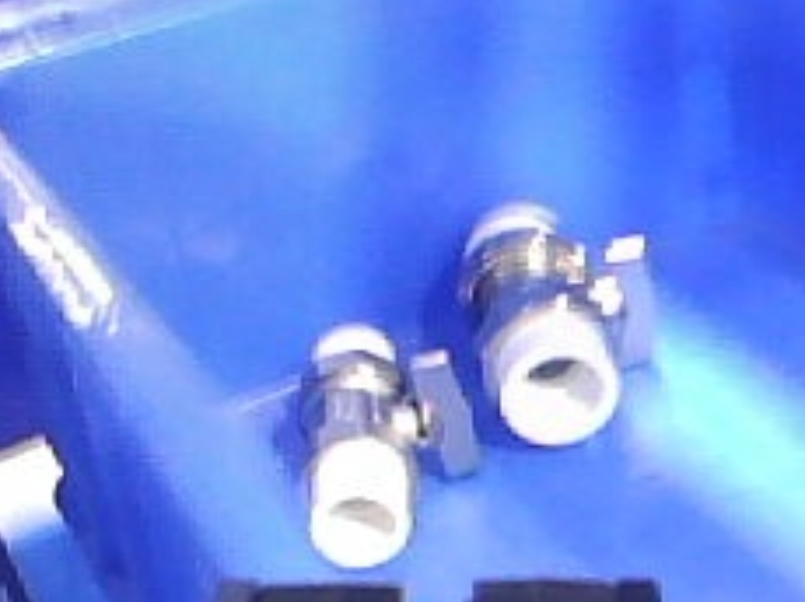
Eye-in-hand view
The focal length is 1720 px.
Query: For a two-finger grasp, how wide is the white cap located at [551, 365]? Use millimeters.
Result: 40
